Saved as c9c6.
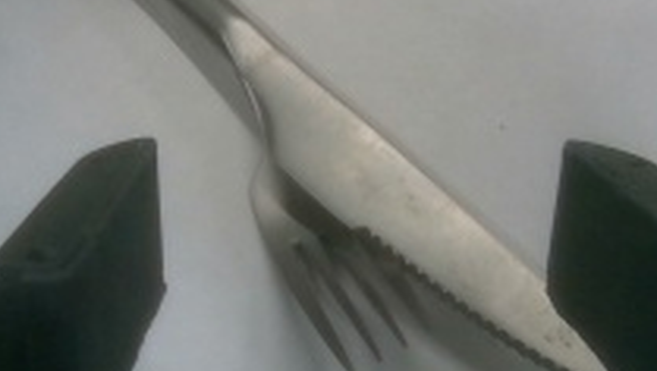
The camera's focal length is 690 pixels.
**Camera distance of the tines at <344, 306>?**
~151 millimetres.

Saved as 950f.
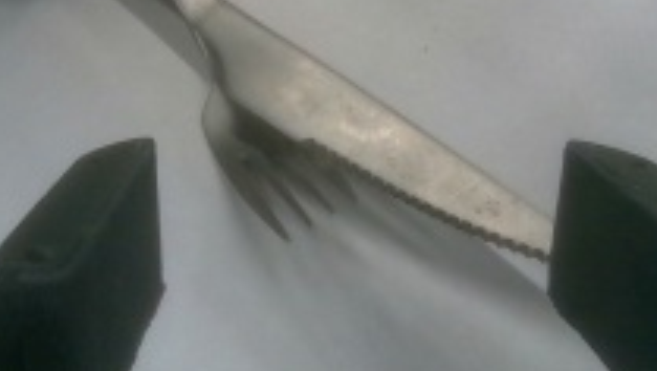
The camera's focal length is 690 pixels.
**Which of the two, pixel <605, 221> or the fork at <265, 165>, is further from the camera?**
The fork at <265, 165>.

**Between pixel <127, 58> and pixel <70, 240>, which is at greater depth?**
Pixel <127, 58>.

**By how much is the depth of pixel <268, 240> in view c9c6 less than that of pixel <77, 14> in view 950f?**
38 millimetres.

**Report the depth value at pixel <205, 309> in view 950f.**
~158 millimetres.

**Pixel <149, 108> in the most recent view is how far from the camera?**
~181 millimetres.

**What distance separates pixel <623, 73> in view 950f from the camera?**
~181 millimetres.

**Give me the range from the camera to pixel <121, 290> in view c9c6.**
~78 millimetres.

